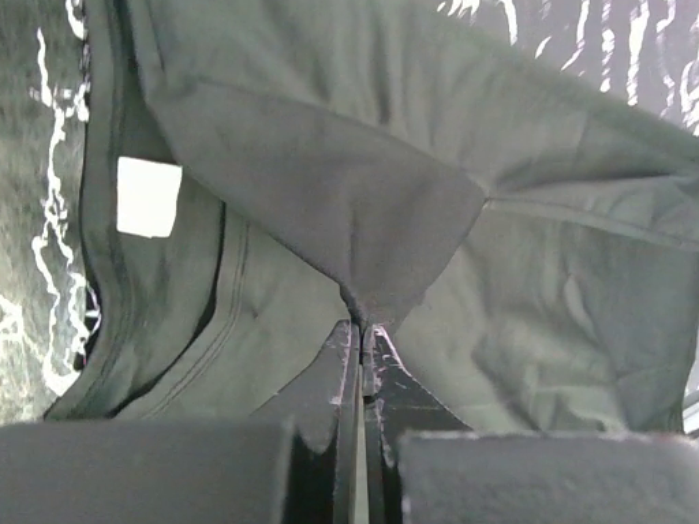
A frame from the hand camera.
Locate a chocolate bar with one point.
Not in frame.
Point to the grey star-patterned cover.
Grey star-patterned cover not visible.
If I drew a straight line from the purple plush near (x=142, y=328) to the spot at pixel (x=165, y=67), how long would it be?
No purple plush visible.
